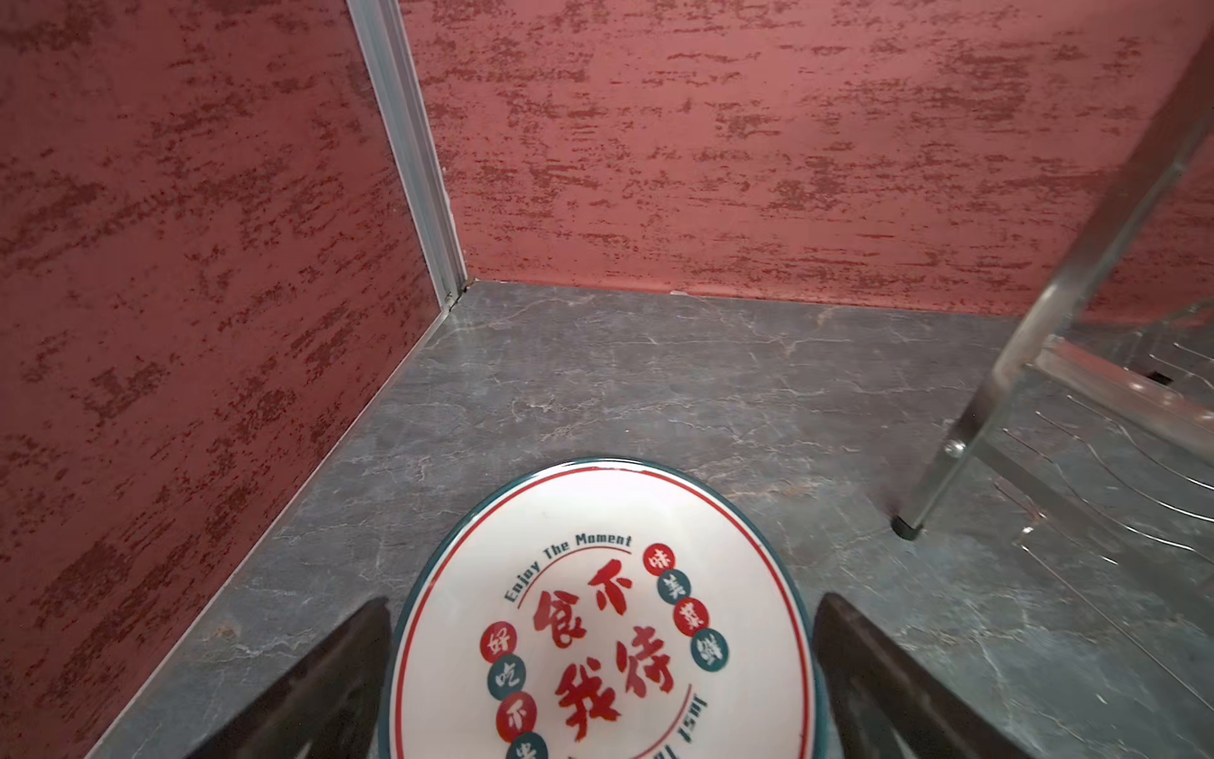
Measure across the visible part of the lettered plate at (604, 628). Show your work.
True size ≈ 19.9 cm
Opposite edges: (404, 608), (802, 608)
Size in the image = 802 - 404 = 398 px
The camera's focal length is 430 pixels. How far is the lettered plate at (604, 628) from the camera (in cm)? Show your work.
Distance from the camera = focal length · true size / size in the image = 430 · 19.9 / 398 = 21.5 cm
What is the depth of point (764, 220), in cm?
47.5
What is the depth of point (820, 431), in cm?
35.5
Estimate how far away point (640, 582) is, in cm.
24.0
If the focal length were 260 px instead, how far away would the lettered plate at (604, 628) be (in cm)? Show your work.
Distance from the camera = focal length · true size / size in the image = 260 · 19.9 / 398 = 13.0 cm
